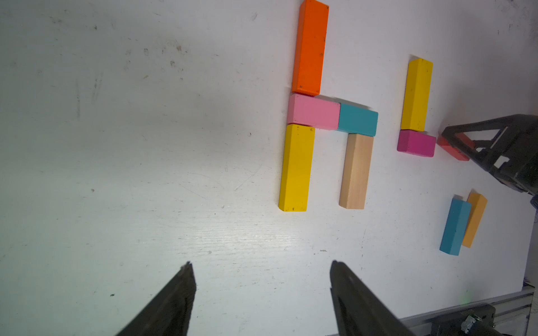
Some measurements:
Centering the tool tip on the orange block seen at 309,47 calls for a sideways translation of 45 mm to the right.
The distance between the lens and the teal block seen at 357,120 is 225 mm.
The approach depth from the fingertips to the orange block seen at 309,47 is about 166 mm.
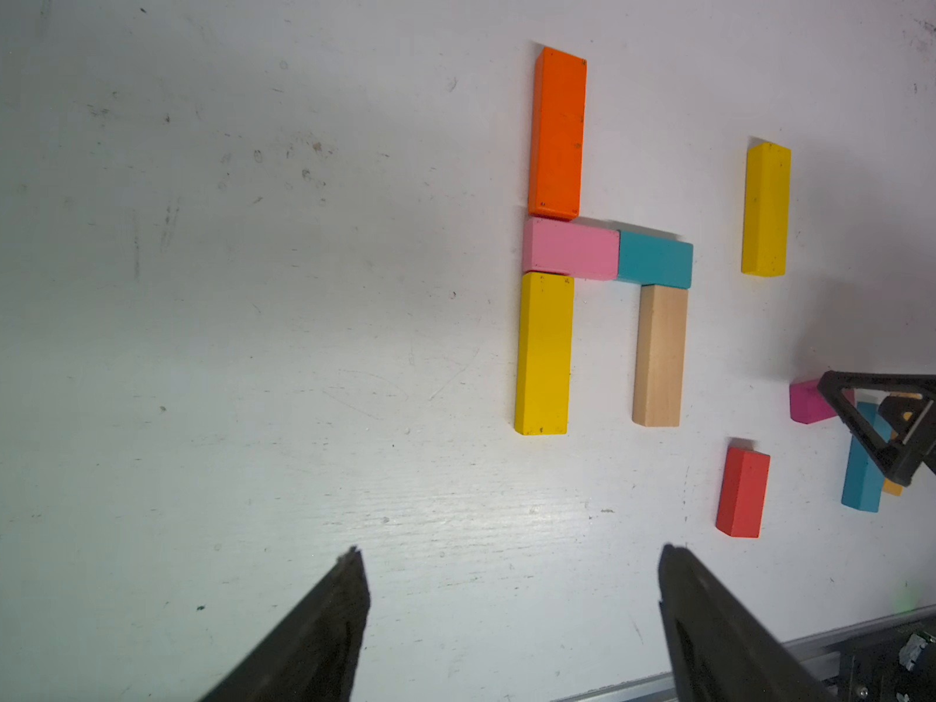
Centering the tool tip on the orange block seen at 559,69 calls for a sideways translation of 22 mm to the right.
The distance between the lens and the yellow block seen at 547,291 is 229 mm.
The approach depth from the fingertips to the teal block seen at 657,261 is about 189 mm.
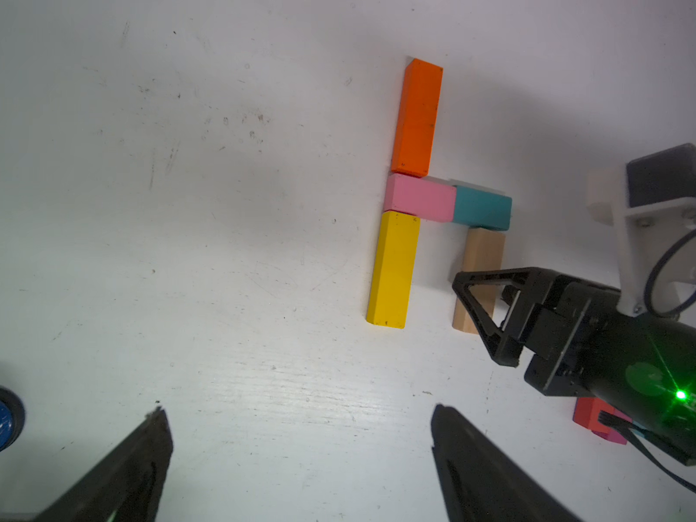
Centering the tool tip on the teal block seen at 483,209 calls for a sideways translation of 155 mm to the right.
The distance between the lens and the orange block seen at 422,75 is 244 mm.
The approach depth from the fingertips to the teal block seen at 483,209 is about 185 mm.
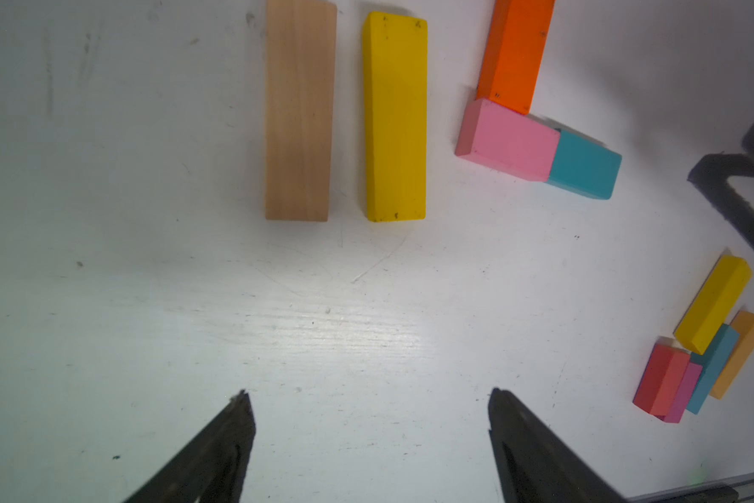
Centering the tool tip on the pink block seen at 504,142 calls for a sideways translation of 69 mm to the right.
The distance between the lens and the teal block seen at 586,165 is 176 mm.
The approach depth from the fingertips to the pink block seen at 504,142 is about 100 mm.
